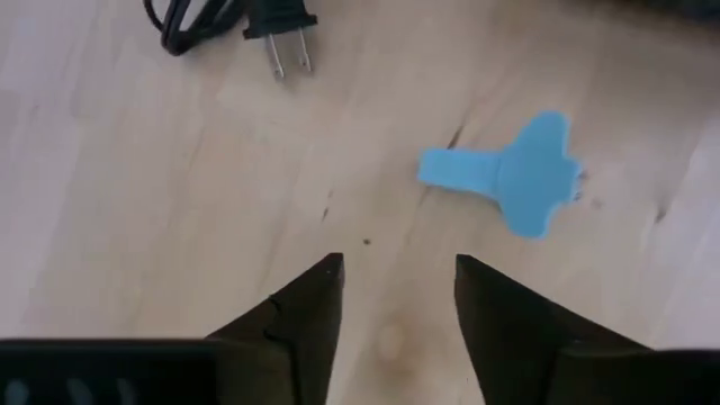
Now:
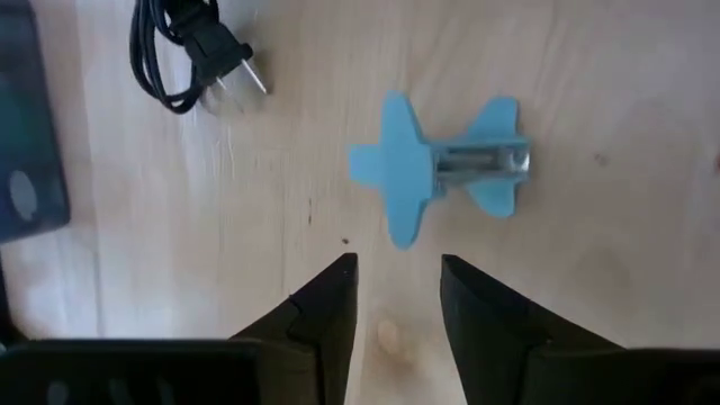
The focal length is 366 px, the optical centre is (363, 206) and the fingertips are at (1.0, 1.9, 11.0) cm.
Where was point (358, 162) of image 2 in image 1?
[440, 166]
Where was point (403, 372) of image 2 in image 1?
[402, 378]
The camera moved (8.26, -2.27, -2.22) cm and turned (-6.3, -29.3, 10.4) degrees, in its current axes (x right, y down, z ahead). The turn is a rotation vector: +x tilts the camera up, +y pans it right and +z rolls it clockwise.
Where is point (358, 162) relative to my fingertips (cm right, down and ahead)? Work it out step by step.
Match in image 1: (440, 166)
Lens distortion: small
With the camera's turn undone = (440, 166) rotated by (6.3, 29.3, -10.4) degrees = (670, 67)
Parallax in x = 670 − 358 = 312 px
Pixels from centre = 670 − 363 = 307 px
Depth = (focal length × move right − pixels from centre × move ahead) / parallax = (366 × 8.26 − 307 × (-2.22)) / 312 = (3023.16 − (-681.54)) / 312 = 3704.7 / 312 = 11.9 cm
Right of the camera = (x − centre x) × depth / focal length = (358 − 363) × 11.9 / 366 = -0.2 cm
Down from the camera = (y − centre y) × depth / focal length = (162 − 206) × 11.9 / 366 = -1.4 cm
From the fingertips = (right, down, depth) − fingertips = (-0.2, -1.4, 11.9) − (1.0, 1.9, 11.0) = (-1.2, -3.3, 0.9) cm
Would the fingertips close on that exact spot? no
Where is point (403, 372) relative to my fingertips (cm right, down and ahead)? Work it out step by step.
Match in image 1: (402, 378)
Lens distortion: small
With the camera's turn undone = (402, 378) rotated by (6.3, 29.3, -10.4) degrees = (650, 334)
Parallax in x = 650 − 403 = 247 px
Pixels from centre = 650 − 363 = 287 px
Depth = (focal length × move right − pixels from centre × move ahead) / parallax = (366 × 8.26 − 287 × (-2.22)) / 247 = (3023.16 − (-637.14)) / 247 = 3660.3 / 247 = 14.8 cm
Right of the camera = (x − centre x) × depth / focal length = (403 − 363) × 14.8 / 366 = 1.6 cm
Down from the camera = (y − centre y) × depth / focal length = (372 − 206) × 14.8 / 366 = 6.7 cm
From the fingertips = (right, down, depth) − fingertips = (1.6, 6.7, 14.8) − (1.0, 1.9, 11.0) = (0.6, 4.8, 3.8) cm
Would the fingertips close on that exact spot? no
